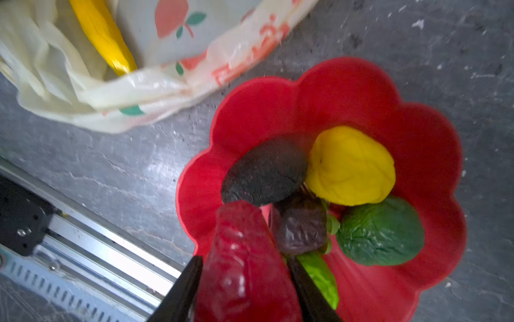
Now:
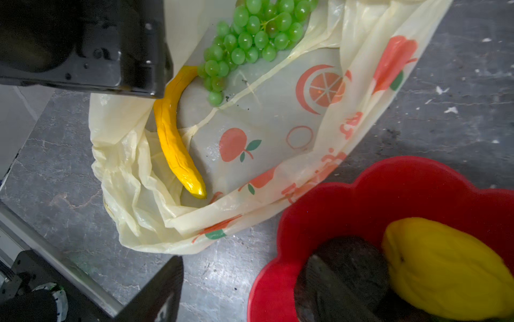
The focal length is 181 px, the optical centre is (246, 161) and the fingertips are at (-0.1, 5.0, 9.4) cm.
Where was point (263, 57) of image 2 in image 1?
out of view
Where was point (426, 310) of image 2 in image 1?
[326, 198]
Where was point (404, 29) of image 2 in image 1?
out of view
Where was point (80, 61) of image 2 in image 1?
out of view
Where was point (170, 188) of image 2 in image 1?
[89, 61]
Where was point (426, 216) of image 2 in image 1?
[354, 127]
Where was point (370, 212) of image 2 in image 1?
[307, 118]
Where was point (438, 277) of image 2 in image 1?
[342, 172]
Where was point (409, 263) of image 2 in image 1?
[325, 162]
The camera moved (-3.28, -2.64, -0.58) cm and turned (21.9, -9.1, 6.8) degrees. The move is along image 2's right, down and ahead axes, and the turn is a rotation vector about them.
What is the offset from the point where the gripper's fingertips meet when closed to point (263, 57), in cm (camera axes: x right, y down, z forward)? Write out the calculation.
In image 1: out of view, so can't triangulate
Depth ≈ 24.8 cm
Right of the camera ≈ 2.4 cm
Down from the camera ≈ -13.4 cm
From the fingertips = (right, down, depth) - fingertips = (2.4, -13.4, 24.8) - (-0.1, 5.0, 9.4) = (2.5, -18.4, 15.4) cm
Would closing now pinch that exact spot? no
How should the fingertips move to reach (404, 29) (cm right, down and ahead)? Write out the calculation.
In image 1: out of view, so can't triangulate
Depth ≈ 13.1 cm
Right of the camera ≈ 11.5 cm
Down from the camera ≈ -9.0 cm
From the fingertips = (right, down, depth) - fingertips = (11.5, -9.0, 13.1) - (-0.1, 5.0, 9.4) = (11.6, -14.0, 3.7) cm
Would closing now pinch that exact spot? no
